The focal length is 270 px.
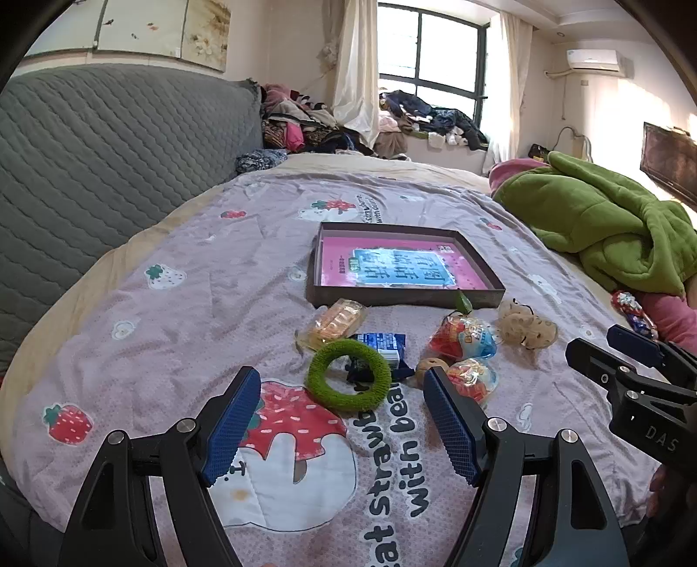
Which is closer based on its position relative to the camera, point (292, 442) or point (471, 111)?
point (292, 442)

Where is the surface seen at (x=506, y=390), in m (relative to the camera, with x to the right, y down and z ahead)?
(0.178, 0.100, 0.245)

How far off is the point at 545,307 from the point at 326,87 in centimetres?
275.9

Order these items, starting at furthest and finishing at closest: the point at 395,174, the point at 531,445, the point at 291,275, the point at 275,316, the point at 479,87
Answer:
1. the point at 479,87
2. the point at 395,174
3. the point at 291,275
4. the point at 275,316
5. the point at 531,445

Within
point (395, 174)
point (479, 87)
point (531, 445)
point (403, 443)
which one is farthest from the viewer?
point (479, 87)

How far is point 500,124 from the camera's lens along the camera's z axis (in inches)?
84.98

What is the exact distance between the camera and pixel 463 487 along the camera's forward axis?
0.167 metres

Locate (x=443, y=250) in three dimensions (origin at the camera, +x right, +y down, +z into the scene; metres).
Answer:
(0.207, -0.102, 0.528)

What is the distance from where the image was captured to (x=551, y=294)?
0.421 m

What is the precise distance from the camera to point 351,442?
0.209m

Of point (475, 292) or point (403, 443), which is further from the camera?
point (475, 292)

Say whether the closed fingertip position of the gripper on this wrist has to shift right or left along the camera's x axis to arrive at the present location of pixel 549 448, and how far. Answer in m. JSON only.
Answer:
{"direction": "right", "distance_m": 0.066}

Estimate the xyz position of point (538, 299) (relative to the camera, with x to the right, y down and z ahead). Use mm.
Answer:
(360, 1, 406)

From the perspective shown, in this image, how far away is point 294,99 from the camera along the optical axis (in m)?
1.739

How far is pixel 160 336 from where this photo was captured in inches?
11.25

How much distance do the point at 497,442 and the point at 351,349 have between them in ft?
0.657

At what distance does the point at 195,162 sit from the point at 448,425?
1.136 m

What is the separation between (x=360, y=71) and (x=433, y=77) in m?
1.365

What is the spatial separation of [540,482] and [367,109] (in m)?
2.747

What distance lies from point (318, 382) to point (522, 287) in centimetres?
43.0

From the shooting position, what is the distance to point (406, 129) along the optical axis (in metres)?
2.401

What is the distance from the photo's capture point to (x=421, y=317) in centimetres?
35.7

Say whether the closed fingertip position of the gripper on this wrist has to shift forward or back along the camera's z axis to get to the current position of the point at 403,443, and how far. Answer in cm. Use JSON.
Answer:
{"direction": "forward", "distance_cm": 7.2}

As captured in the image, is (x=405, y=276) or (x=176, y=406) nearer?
(x=176, y=406)

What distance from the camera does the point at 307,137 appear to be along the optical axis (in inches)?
67.46

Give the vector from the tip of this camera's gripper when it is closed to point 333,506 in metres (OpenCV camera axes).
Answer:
(-0.008, 0.125, 0.033)

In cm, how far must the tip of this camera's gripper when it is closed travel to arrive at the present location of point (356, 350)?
12.8
